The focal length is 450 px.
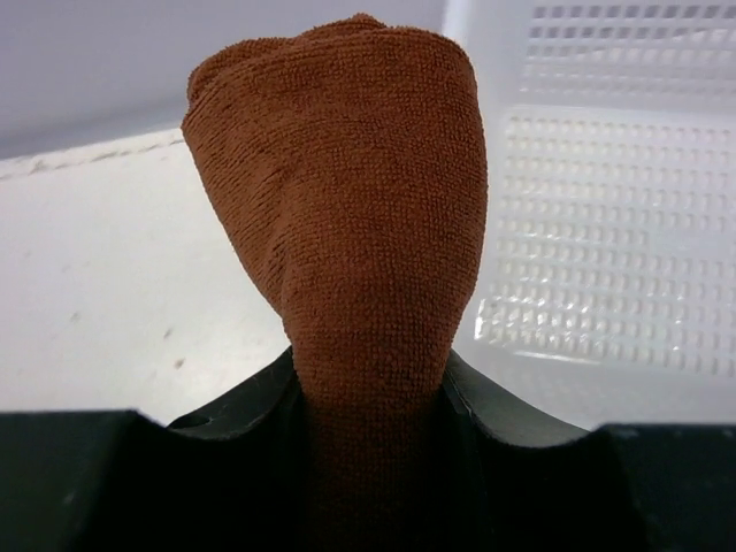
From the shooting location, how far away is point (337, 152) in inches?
3.98

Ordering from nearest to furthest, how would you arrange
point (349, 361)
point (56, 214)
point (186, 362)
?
point (349, 361), point (186, 362), point (56, 214)

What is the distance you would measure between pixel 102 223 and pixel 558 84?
387 mm

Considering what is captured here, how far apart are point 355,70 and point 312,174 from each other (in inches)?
1.07

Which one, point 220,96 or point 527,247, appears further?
point 527,247

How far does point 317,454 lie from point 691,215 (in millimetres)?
324

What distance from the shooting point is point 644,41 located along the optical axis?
0.28 metres

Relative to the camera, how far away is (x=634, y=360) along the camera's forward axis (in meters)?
0.30

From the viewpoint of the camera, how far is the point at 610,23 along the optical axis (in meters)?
0.27

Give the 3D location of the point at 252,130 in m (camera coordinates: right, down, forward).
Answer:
(-0.029, -0.036, 0.106)

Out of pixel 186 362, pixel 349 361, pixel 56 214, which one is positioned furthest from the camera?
pixel 56 214

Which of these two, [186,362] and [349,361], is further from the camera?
[186,362]

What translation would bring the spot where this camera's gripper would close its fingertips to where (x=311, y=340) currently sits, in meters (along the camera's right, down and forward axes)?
(-0.012, -0.006, -0.056)

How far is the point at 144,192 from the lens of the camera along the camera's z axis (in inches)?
15.39

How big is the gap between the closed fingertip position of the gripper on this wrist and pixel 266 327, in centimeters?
21.8

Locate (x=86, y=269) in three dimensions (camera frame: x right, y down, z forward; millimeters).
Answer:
(-251, -12, 387)

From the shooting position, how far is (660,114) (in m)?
0.32

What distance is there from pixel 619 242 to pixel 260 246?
28.4 centimetres

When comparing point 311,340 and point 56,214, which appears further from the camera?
point 56,214

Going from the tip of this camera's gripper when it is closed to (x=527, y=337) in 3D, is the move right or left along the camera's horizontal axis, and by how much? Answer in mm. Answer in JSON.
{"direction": "right", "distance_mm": 105}

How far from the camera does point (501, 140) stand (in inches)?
13.16

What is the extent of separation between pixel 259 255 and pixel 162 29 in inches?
11.18

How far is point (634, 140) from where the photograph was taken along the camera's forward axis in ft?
1.06

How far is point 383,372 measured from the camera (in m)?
0.09

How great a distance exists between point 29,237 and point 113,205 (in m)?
0.09

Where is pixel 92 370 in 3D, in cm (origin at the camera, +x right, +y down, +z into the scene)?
(-23.5, 7.2, 36.9)

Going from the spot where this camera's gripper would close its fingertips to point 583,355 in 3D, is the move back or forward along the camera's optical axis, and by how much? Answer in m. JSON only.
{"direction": "forward", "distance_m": 0.155}
